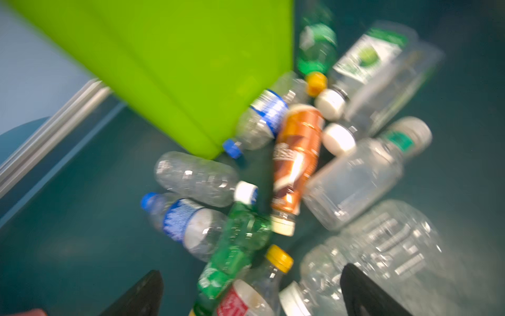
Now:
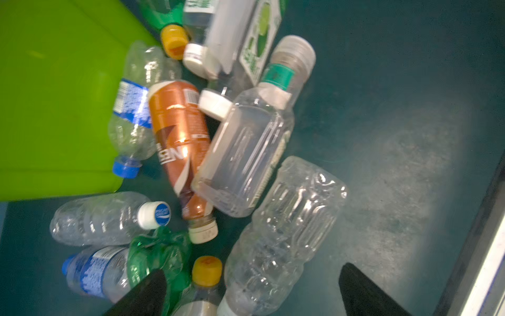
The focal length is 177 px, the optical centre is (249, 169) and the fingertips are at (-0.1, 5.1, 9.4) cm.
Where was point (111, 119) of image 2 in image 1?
[247, 111]
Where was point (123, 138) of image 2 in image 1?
[248, 127]
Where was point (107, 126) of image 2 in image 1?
[241, 113]
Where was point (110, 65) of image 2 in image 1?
[262, 77]
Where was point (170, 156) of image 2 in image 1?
[292, 156]
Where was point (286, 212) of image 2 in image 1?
[395, 236]
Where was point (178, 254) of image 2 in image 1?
[267, 232]
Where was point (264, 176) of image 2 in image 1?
[364, 204]
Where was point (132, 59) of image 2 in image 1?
[284, 81]
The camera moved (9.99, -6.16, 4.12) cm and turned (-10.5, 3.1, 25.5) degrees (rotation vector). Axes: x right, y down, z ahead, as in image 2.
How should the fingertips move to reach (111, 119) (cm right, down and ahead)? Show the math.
In image 1: (247, 111)
Lens distortion: small
Corrected for the turn = (247, 111) rotated by (10.5, -3.1, -25.5) degrees = (203, 82)
Parallax in x = 203 - 111 = 92 px
Pixels from centre = 203 - 249 = -46 px
Depth = (focal length * move right - pixels from centre * move ahead) / parallax = (177 * 9.99 - (-46) * 4.12) / 92 = (1768.23 - (-189.52)) / 92 = 1957.75 / 92 = 21.3 cm
Right of the camera: about -16.6 cm
Down from the camera: about -5.7 cm
From the fingertips = (right, down, depth) - fingertips = (-16.6, -5.7, 21.3) - (-0.1, 5.1, 9.4) = (-16.5, -10.8, 11.9) cm
Between the fingers? no
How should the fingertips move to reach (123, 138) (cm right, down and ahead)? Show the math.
In image 1: (248, 127)
Lens distortion: small
Corrected for the turn = (248, 127) rotated by (10.5, -3.1, -25.5) degrees = (212, 99)
Parallax in x = 212 - 123 = 89 px
Pixels from centre = 212 - 249 = -37 px
Depth = (focal length * move right - pixels from centre * move ahead) / parallax = (177 * 9.99 - (-37) * 4.12) / 89 = (1768.23 - (-152.44)) / 89 = 1920.67 / 89 = 21.6 cm
Right of the camera = (x - centre x) * depth / focal length = (123 - 249) * 21.6 / 177 = -15.4 cm
Down from the camera = (y - centre y) * depth / focal length = (138 - 169) * 21.6 / 177 = -3.8 cm
From the fingertips = (right, down, depth) - fingertips = (-15.4, -3.8, 21.6) - (-0.1, 5.1, 9.4) = (-15.3, -8.9, 12.2) cm
Between the fingers? no
